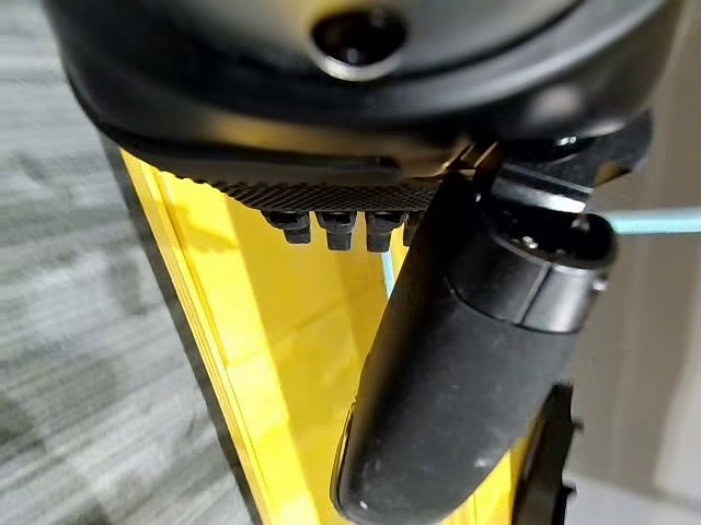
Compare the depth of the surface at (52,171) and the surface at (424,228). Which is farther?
The surface at (52,171)
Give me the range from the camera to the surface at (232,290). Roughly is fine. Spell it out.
Five hundred forty-five millimetres
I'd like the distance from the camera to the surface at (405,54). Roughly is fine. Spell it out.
Forty-seven millimetres
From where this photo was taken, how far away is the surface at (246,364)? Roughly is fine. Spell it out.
Five hundred seventy-seven millimetres
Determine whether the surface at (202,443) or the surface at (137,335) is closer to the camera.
The surface at (137,335)
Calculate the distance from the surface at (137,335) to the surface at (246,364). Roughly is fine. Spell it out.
Two hundred thirty millimetres
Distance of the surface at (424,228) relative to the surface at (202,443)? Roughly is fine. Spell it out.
Eight hundred fifty-five millimetres
